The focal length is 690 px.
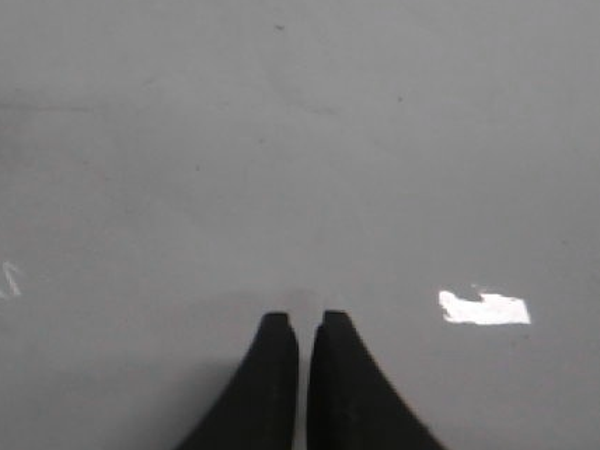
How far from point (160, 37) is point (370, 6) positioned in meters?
0.046

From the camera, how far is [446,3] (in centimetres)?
14.5

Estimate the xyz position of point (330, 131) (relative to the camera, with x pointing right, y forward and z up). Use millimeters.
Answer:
(6, 146, 20)

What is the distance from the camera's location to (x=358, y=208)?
14.6 centimetres

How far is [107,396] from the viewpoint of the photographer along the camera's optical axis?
0.148 metres

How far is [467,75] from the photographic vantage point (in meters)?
0.145

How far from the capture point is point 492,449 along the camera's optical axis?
14.5 cm

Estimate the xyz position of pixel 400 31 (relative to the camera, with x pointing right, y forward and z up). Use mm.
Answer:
(22, 145, 41)

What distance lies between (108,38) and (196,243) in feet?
0.158

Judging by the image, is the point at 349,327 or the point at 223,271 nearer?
the point at 349,327

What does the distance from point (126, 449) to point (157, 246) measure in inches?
1.63

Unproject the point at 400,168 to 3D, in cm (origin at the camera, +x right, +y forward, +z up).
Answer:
(2.1, 14.5, 1.2)

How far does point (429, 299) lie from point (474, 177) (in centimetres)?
2.7

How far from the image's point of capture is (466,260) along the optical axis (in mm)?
145

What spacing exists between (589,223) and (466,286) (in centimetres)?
2.9

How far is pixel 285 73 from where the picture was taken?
14.6 cm

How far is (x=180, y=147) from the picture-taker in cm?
14.7

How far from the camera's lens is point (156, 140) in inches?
5.79

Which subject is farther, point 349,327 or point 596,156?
point 596,156

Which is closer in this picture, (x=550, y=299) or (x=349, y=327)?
(x=349, y=327)
